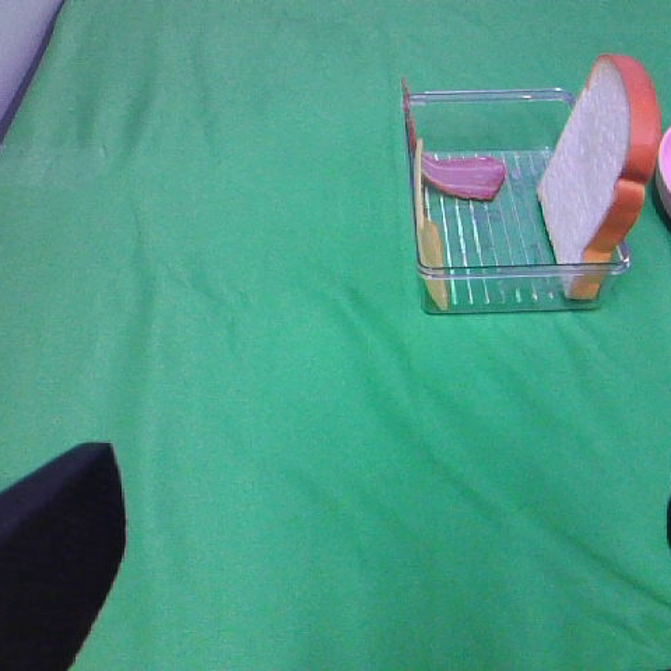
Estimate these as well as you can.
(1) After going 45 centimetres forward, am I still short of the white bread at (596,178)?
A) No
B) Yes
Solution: A
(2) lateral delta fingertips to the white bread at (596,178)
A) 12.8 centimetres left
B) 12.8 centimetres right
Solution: B
